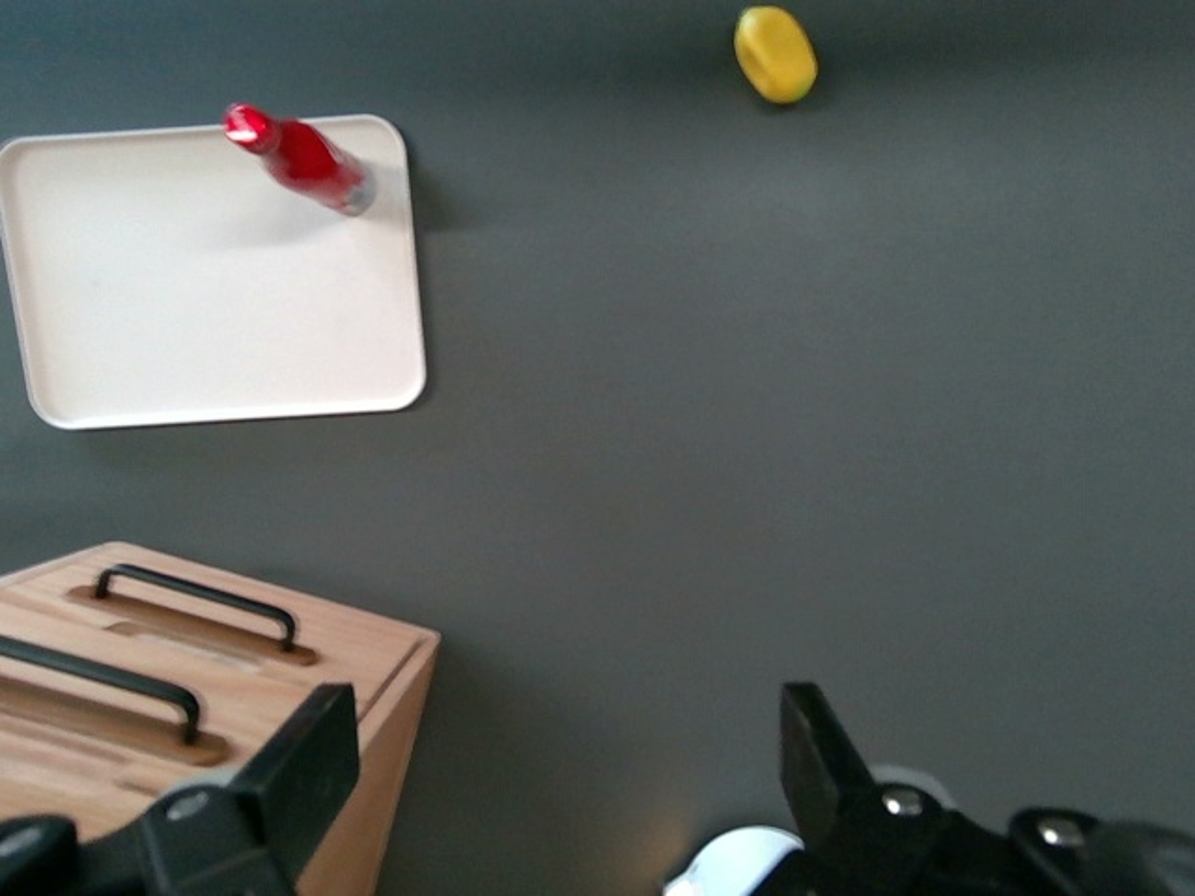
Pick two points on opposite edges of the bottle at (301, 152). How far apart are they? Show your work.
Physical size ≈ 4.9 cm
Edge pixels: (278, 183), (318, 131)
Size in pixels = √((318 − 278)² + (183 − 131)²) = 66 px
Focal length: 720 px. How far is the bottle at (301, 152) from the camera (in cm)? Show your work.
Distance = focal length × physical size ÷ size in pixels = 720 × 4.9 ÷ 66 = 53.5 cm
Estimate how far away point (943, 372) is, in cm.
66.4
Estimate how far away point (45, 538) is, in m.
0.680
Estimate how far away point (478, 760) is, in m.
0.703
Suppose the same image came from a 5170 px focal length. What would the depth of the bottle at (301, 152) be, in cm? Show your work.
Distance = focal length × physical size ÷ size in pixels = 5170 × 4.9 ÷ 66 = 383.8 cm
